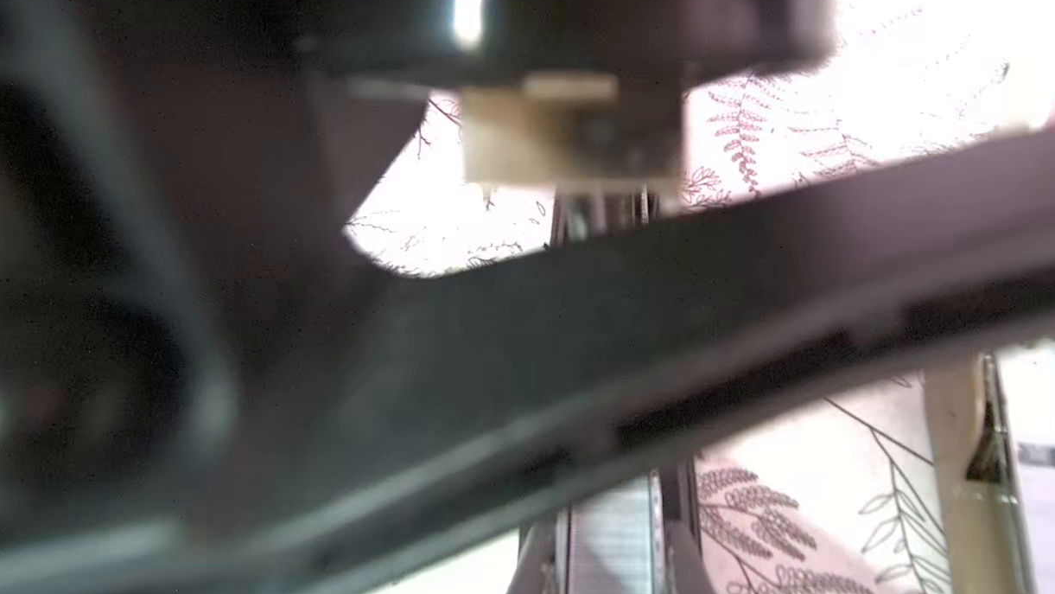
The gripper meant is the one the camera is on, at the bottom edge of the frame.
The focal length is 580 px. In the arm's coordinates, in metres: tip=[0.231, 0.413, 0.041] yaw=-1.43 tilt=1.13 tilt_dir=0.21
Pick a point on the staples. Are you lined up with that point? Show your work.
Staples: at (613, 579)
Going straight down, the gripper lands at: (622, 590)
Offset right in the picture ≈ 0.003 m
Offset up in the picture ≈ -0.005 m
Picture right, in the arm's axes = (cos(yaw), sin(yaw)) = (cos(-1.43), sin(-1.43)) = (0.140, -0.990)
Picture up, in the arm's axes = (-sin(yaw), cos(yaw)) = (0.990, 0.140)
Move = offset right × picture right + offset up × picture up = 0.003 × (0.140, -0.990) + (-0.005) × (0.990, 0.140) = (-0.005, -0.004) m
Goal = tip + move = (0.231, 0.413) + (-0.005, -0.004) = (0.226, 0.409) m
Distance to move = √((-0.005)² + (-0.004)²) = 0.006 m
Lined up (within 0.02 m)? 0.006 < 0.02, so yes
